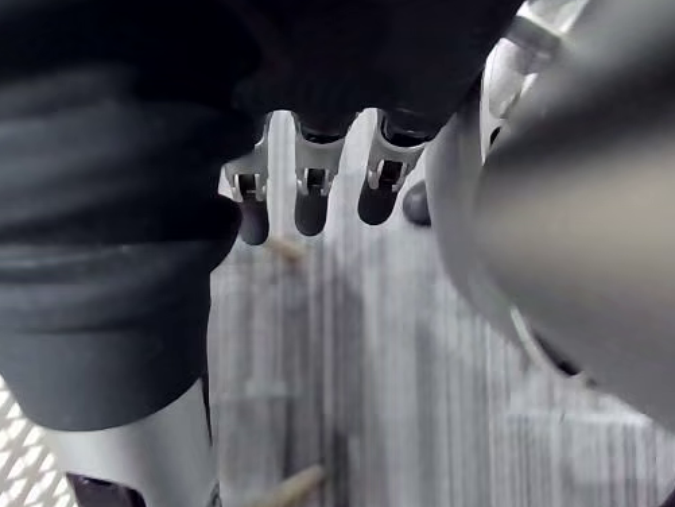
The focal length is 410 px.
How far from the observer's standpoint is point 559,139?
3.70 inches

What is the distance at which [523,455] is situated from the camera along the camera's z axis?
1.744ft

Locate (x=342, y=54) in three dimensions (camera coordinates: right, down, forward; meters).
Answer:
(0.001, -0.032, 0.069)

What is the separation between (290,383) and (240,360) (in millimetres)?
96

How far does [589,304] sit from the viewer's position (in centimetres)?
9.2

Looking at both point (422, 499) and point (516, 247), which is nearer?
point (516, 247)

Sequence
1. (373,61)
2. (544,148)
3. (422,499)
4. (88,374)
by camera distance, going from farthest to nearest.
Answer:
1. (422,499)
2. (544,148)
3. (373,61)
4. (88,374)

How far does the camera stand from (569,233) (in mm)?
91

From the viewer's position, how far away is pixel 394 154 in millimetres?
147

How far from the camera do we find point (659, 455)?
49.3 centimetres

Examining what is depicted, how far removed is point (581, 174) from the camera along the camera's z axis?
88 millimetres

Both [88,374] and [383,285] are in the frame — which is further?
[383,285]

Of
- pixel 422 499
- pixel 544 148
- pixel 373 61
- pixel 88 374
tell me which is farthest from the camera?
pixel 422 499

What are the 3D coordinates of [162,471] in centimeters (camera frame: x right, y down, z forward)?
(-2.7, 3.4, 6.0)

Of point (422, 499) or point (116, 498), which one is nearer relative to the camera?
point (116, 498)

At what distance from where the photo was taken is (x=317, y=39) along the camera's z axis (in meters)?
0.06

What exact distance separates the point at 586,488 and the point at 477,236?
1.812ft

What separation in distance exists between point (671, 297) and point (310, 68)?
0.07m

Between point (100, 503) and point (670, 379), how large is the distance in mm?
104

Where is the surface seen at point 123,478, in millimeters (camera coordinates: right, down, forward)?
(-32, 34, 57)

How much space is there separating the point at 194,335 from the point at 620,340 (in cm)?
8.6

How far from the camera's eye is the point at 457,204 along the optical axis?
0.415 ft

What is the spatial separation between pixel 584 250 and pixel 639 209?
0.01 meters
